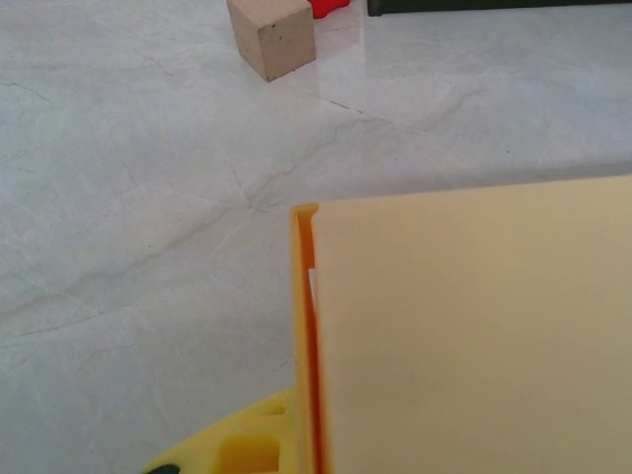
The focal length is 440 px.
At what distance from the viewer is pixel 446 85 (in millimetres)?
212

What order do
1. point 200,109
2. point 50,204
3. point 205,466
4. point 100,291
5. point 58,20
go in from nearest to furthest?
point 205,466
point 100,291
point 50,204
point 200,109
point 58,20

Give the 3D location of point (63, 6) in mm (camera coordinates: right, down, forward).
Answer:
(-153, -140, 271)

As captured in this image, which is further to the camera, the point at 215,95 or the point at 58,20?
the point at 58,20

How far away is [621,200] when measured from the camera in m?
0.052

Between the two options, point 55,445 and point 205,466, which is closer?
point 205,466

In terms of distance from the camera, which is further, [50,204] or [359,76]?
[359,76]

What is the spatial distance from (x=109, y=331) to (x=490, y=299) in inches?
5.83

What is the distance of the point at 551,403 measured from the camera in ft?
0.138

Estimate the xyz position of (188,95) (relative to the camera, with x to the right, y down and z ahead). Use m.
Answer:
(-0.063, -0.070, 0.221)

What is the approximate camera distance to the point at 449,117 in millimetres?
202

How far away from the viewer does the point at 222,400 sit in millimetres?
143

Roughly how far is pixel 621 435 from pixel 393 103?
187 mm

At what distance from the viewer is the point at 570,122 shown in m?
0.195

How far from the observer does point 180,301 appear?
163mm

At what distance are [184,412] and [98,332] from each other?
0.046 m

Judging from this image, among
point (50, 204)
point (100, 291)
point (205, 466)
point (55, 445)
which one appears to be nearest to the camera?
point (205, 466)

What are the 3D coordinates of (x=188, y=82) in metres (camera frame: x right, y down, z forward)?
(-0.065, -0.079, 0.227)

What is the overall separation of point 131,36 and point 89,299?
0.162 meters

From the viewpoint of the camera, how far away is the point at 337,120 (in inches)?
8.08

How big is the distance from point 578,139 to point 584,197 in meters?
0.163

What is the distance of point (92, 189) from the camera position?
194mm

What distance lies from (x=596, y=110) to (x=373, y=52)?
0.360ft
